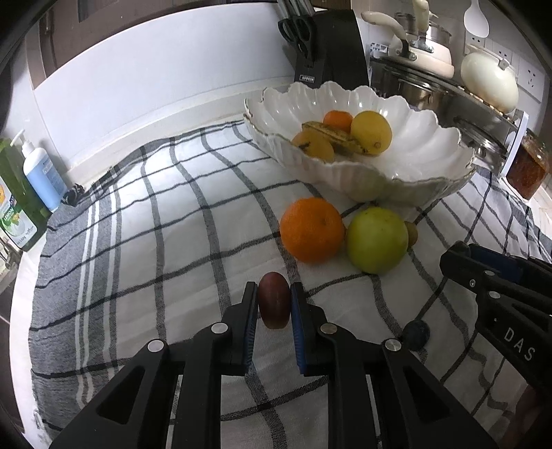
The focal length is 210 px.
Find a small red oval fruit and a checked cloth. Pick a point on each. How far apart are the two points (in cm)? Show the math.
Small red oval fruit: at (274, 300), depth ≈ 11.0 cm
Checked cloth: at (179, 249), depth ≈ 17.6 cm
Offset across the image ≈ 8.7 cm
Depth offset = 17.6 - 11.0 = 6.6 cm
Straight-line distance = √(offset across the image² + depth offset²) = √(8.7² + 6.6²) = 10.9 cm
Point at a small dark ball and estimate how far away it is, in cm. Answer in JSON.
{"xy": [416, 334], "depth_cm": 10.6}
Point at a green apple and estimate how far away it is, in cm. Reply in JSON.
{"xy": [376, 239], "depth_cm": 12.8}
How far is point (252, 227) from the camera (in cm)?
18.7
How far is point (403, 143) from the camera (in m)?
0.258
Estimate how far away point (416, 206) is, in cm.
15.0
